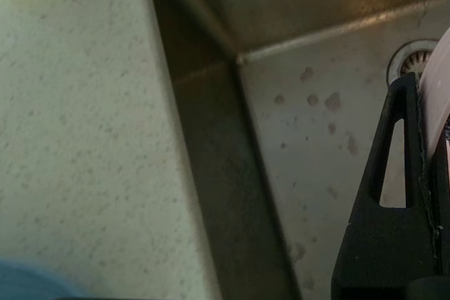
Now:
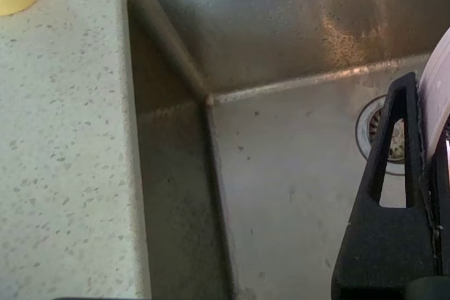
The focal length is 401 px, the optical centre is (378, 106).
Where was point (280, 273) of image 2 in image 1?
[325, 221]
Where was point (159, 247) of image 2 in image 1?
[210, 206]
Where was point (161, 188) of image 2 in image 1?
[205, 150]
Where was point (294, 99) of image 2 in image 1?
[322, 52]
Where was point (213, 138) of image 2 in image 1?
[247, 97]
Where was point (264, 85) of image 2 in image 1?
[290, 40]
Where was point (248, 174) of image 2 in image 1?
[284, 129]
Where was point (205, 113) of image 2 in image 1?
[237, 73]
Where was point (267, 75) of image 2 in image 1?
[292, 30]
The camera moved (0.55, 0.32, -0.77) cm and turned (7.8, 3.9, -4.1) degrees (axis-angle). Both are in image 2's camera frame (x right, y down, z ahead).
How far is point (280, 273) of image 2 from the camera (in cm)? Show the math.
In image 1: (325, 221)
Lens distortion: small
With the camera's turn undone = (325, 221) rotated by (-7.8, -3.9, 4.1) degrees = (283, 279)
Shift in y = 279 - 273 = 6 px, too small to triangulate
Depth by eye ≈ 46.2 cm
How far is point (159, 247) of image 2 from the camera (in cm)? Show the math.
In image 1: (210, 206)
Lens distortion: small
With the camera's turn undone = (210, 206) rotated by (-7.8, -3.9, 4.1) degrees = (159, 256)
Shift in y = 256 - 247 = 9 px, too small to triangulate
Depth by eye ≈ 27.5 cm
